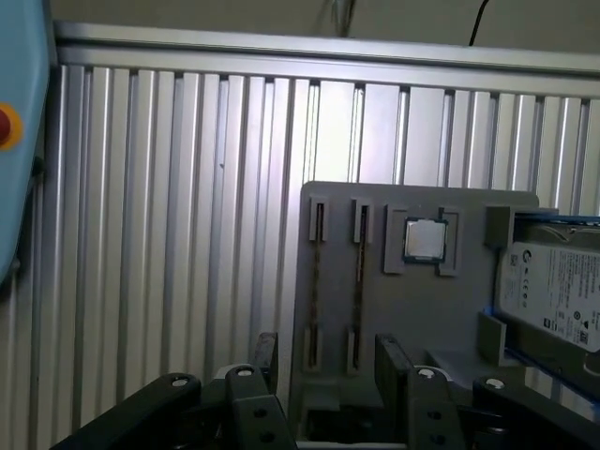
the square silver processor range from camera:
307 mm
the square silver processor aperture needed:
33 mm
